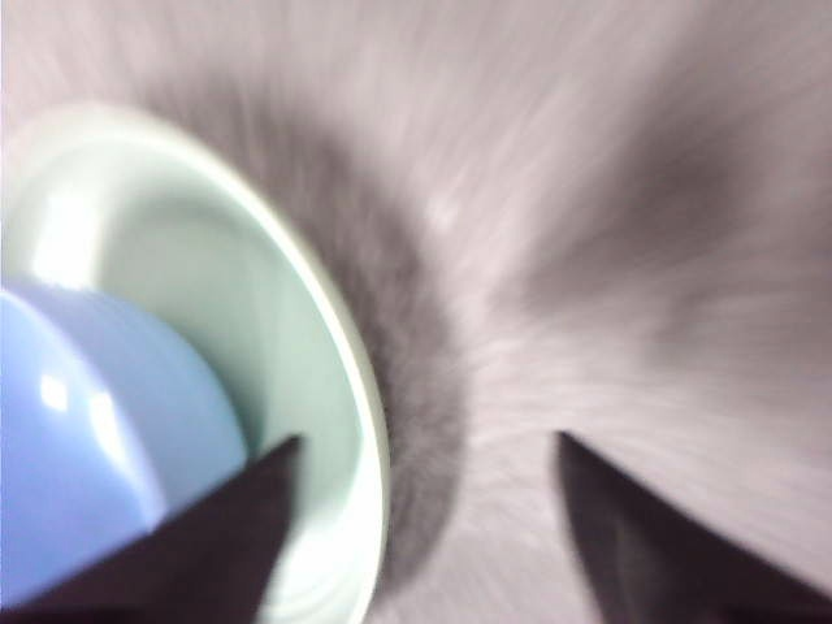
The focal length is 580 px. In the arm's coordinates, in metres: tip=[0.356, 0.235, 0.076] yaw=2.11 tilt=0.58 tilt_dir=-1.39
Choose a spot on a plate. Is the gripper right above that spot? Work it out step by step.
Plate: at (122, 208)
Going straight down, the gripper lands at: (519, 392)
Error right in the picture: about -0.153 m
Error up in the picture: about 0.047 m
Picture right, in the arm's axes = (cos(yaw), sin(yaw)) = (cos(2.11), sin(2.11)) = (-0.513, 0.858)
Picture up, in the arm's axes = (-sin(yaw), cos(yaw)) = (-0.858, -0.513)
Move = error right * picture right + error up * picture up = -0.153 * (-0.513, 0.858) + 0.047 * (-0.858, -0.513) = (0.038, -0.155) m
New position = tip + move = (0.356, 0.235) + (0.038, -0.155) = (0.394, 0.080) m
Distance to move = sqrt(0.038^2 + (-0.155)^2) = 0.160 m
Lined up (within 0.02 m)? 0.160 >= 0.02, so no
